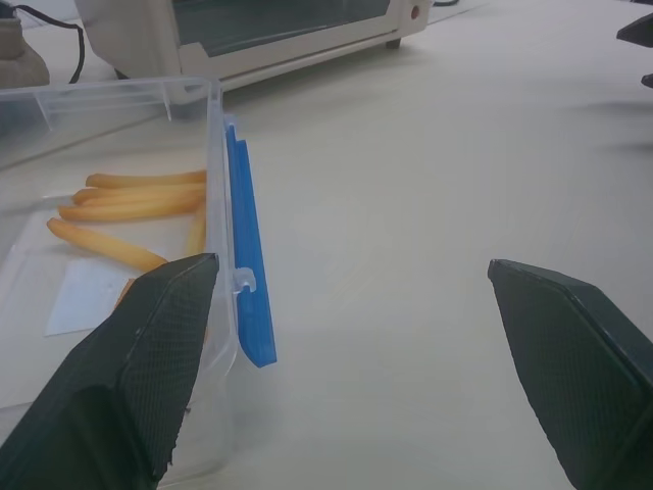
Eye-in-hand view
### Which of the spot at pixel (198, 196) and the spot at pixel (58, 332) is at the front, depth-wise?
The spot at pixel (58, 332).

### What depth would a depth sensor at the camera report for the spot at pixel (136, 215)? (in m)
0.227 m.

### From this vantage point, how far off is the spot at pixel (135, 195)? (in m)
0.234 m.

### If I'm looking through this camera, how far away is the spot at pixel (562, 449)? (in m)
0.072 m.

### How far does the spot at pixel (137, 474) lie from the point of view of this shot? (in m)
0.064 m.

